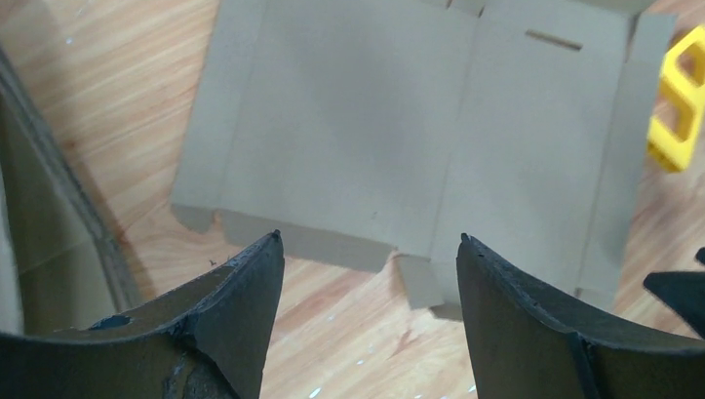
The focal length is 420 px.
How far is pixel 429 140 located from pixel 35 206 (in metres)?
0.256

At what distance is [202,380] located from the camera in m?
0.078

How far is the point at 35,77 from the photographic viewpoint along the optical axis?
27.3cm

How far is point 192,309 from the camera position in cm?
8.3

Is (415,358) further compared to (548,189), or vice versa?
(548,189)

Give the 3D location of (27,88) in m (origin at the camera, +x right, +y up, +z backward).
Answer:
(-0.204, 0.070, -0.272)

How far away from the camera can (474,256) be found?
12.3 cm

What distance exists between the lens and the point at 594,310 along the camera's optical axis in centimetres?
8.3

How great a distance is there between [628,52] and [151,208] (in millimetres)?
413

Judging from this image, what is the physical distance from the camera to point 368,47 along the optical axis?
0.315 meters

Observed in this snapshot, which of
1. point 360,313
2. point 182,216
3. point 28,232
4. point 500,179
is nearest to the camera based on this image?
point 28,232

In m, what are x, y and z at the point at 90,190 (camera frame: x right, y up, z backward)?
(-0.169, 0.006, -0.279)

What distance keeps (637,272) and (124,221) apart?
16.35 inches

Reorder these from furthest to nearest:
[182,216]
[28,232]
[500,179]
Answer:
[500,179], [182,216], [28,232]

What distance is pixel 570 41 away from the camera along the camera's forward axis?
1.150 ft

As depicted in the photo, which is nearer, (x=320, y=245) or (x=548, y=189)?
(x=320, y=245)

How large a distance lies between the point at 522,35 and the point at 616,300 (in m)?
0.244

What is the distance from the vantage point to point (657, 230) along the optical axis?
1.206 feet

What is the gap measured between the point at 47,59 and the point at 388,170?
23.5 cm

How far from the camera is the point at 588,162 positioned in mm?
353

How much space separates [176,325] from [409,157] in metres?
0.264

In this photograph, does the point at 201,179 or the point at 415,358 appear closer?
the point at 201,179

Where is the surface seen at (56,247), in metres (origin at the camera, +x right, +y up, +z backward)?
(-0.169, -0.027, -0.247)
